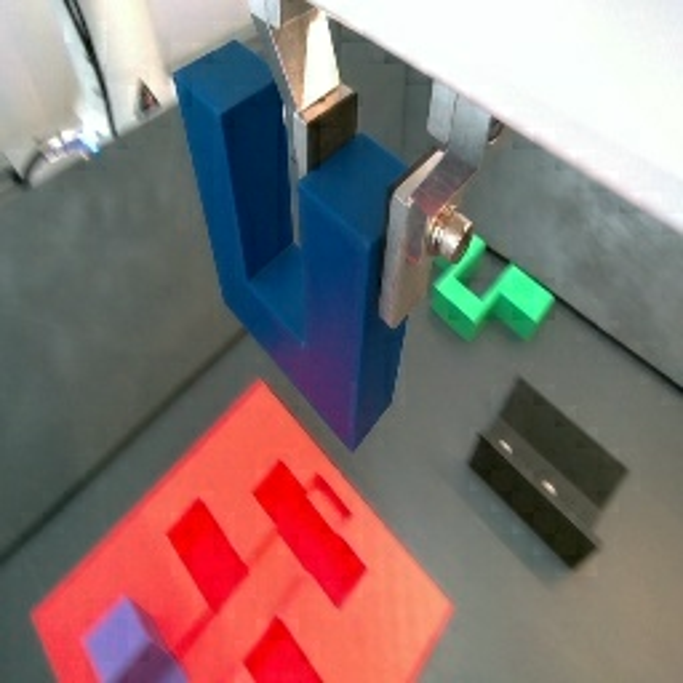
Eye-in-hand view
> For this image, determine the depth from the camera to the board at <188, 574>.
333 mm.
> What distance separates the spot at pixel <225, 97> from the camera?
156 mm.
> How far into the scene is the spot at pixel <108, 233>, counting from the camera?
429 mm.
